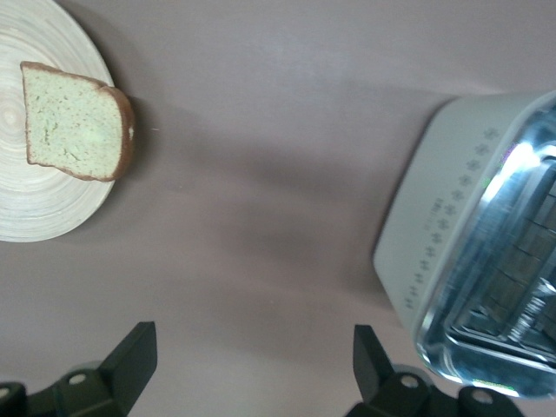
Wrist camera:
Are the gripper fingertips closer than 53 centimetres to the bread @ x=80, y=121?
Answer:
yes
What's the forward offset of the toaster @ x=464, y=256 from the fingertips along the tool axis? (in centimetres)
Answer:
Around 9.1 centimetres forward.
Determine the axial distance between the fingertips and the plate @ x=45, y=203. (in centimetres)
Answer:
27.0 centimetres or so.
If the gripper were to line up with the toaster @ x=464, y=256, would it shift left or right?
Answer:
Right.
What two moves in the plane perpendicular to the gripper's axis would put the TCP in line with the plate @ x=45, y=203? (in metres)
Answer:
To line the gripper up with the plate @ x=45, y=203 in its own frame, it should move 0.286 metres left and 0.037 metres up.
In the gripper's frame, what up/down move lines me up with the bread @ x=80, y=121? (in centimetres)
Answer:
The gripper's vertical error to the bread @ x=80, y=121, expressed in its own frame, is 13.2 centimetres up.
